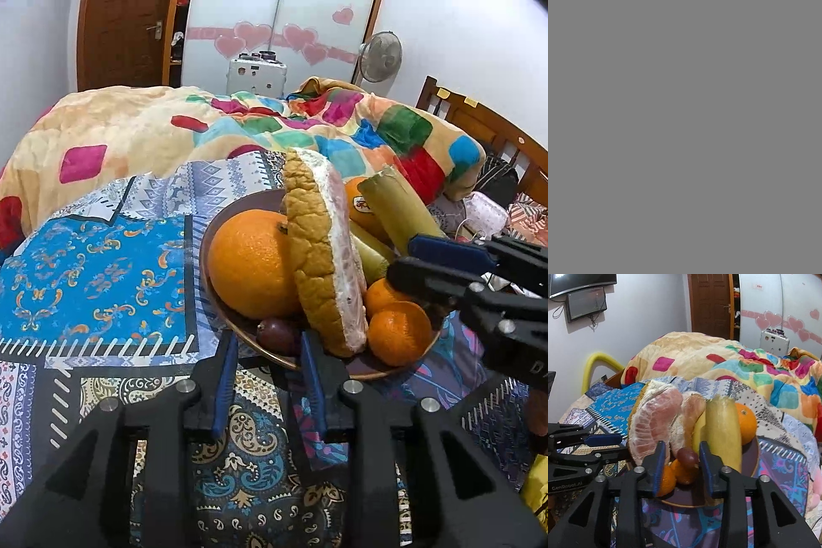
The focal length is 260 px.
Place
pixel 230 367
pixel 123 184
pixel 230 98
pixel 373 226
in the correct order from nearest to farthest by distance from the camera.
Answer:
pixel 230 367 < pixel 373 226 < pixel 123 184 < pixel 230 98

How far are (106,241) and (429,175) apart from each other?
0.639m

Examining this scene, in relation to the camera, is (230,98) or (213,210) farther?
(230,98)

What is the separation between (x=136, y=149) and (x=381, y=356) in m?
0.450

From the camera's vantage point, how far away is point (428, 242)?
13.6 centimetres

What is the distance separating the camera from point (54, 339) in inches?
4.89

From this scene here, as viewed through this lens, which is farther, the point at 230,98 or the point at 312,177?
the point at 230,98

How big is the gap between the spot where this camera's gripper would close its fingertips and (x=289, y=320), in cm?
1.5

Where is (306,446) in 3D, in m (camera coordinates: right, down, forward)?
(0.017, 0.092, 0.115)

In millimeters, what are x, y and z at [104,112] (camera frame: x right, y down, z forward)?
(-384, -363, 406)

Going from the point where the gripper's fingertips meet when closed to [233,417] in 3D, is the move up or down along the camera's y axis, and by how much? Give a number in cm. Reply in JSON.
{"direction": "down", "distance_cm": 4.2}

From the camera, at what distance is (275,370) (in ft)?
0.473

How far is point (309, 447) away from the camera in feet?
0.376

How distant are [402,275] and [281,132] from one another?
1.649 feet

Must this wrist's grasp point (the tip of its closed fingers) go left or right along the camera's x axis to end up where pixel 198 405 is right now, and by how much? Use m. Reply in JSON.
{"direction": "left", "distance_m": 0.022}

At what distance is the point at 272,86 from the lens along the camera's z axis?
4.237ft

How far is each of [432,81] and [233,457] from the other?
186.0cm

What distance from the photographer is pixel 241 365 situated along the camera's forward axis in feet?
0.471

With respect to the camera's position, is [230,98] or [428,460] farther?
[230,98]

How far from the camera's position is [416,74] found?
1.144m

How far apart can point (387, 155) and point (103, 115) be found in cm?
66.4

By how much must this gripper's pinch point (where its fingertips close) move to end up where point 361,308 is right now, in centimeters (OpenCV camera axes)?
(4.9, -1.6, 0.1)

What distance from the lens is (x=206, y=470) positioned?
9.9cm

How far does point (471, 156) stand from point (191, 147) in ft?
2.096

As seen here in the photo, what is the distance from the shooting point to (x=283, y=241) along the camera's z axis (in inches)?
5.10

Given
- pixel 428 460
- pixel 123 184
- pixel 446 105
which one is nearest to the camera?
pixel 428 460

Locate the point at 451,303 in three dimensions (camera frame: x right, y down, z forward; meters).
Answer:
(0.080, 0.013, 0.096)
